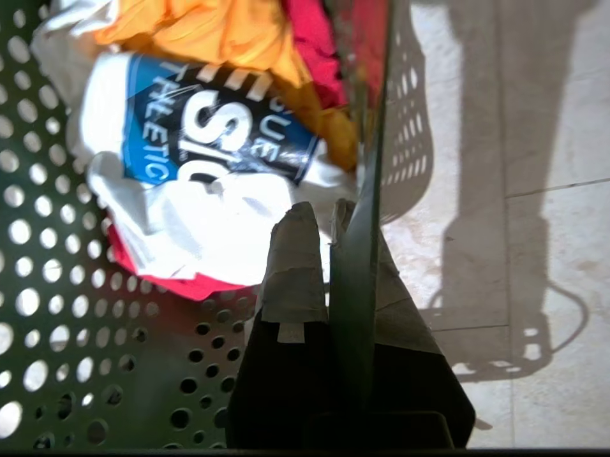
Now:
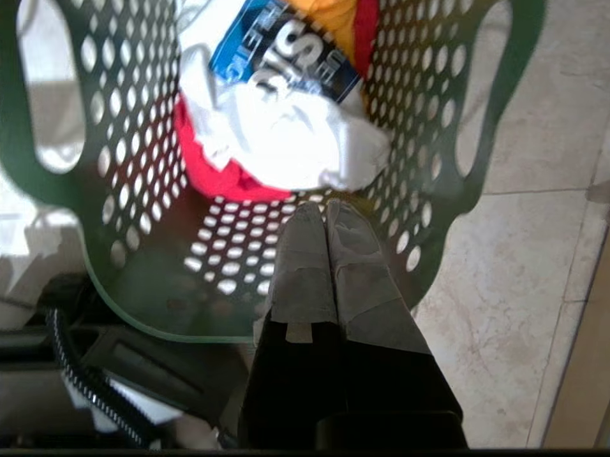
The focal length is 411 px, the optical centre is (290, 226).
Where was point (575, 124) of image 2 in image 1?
out of view
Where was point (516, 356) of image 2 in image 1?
out of view
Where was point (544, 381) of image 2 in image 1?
out of view
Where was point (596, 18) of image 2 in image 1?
out of view
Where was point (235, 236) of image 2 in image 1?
hidden
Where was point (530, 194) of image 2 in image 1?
out of view
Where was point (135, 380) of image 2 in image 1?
out of view
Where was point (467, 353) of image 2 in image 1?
out of view
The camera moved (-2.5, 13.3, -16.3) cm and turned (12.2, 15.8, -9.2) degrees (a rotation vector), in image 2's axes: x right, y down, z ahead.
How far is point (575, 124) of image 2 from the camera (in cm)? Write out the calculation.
Match in image 1: out of view, so can't triangulate
Estimated depth ≈ 58.3 cm
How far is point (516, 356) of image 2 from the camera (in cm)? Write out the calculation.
Match in image 1: out of view, so can't triangulate
Estimated depth ≈ 75.2 cm
